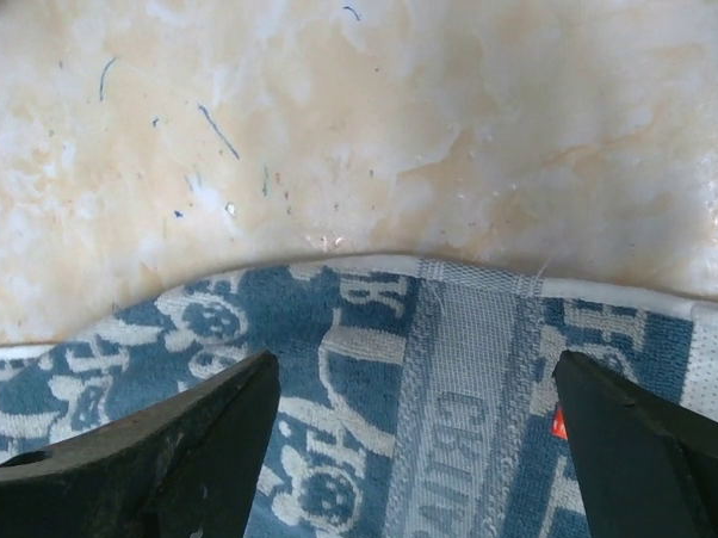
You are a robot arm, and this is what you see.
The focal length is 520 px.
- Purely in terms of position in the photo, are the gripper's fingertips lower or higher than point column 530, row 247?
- lower
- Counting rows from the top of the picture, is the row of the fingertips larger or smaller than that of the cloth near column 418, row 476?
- smaller
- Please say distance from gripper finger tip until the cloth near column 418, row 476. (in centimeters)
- approximately 6.3 centimeters
